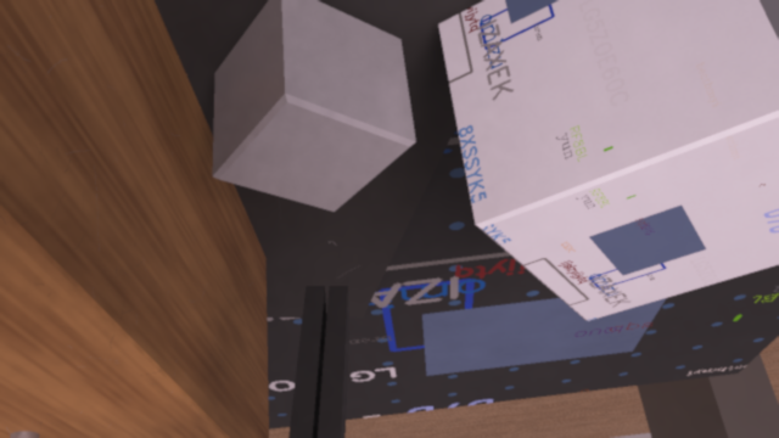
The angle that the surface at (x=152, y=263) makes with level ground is 90 degrees.
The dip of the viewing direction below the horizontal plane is 30 degrees.
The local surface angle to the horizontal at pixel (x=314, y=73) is 90 degrees.
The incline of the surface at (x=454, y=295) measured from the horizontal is 0 degrees.
